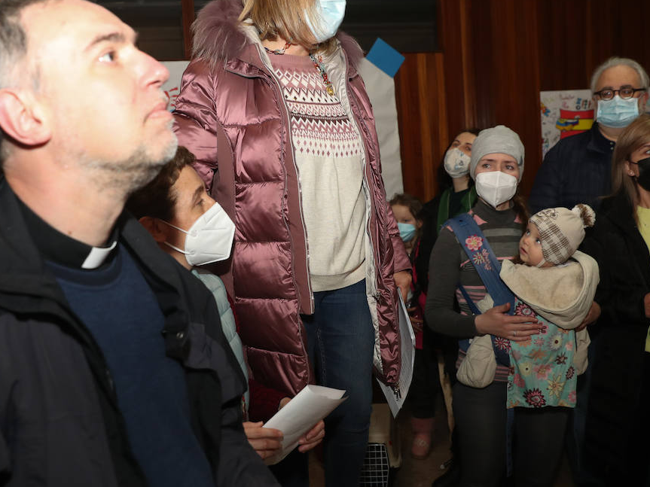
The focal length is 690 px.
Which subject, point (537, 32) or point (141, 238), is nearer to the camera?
point (141, 238)

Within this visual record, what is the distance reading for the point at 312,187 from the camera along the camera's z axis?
2092mm

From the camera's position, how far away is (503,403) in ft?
7.87

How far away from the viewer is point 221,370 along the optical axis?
123cm

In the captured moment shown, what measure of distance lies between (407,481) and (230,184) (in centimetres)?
207

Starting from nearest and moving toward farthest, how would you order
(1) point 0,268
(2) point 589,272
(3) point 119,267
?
(1) point 0,268 < (3) point 119,267 < (2) point 589,272

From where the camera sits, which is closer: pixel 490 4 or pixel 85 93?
pixel 85 93

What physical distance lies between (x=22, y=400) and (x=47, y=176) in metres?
0.34

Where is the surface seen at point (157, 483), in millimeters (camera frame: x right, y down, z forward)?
(-269, 384, 1108)

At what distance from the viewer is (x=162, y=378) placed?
1.14 meters

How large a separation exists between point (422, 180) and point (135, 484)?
4490mm

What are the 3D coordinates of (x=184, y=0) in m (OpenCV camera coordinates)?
(-0.95, -1.64, 4.59)

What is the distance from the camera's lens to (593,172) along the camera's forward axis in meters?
3.05

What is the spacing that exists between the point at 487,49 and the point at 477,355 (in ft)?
11.4

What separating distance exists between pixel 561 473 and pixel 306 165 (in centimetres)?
232

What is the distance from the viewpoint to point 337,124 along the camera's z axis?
2.16m

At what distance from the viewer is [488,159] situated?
2.69 m

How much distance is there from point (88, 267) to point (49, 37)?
35 centimetres

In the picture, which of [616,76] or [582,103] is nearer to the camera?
[616,76]

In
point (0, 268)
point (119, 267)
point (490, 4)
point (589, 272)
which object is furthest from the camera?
point (490, 4)

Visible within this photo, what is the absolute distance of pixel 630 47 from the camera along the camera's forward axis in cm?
577

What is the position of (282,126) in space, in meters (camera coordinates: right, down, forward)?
(-0.13, -0.34, 2.00)

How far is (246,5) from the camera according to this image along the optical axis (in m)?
2.15
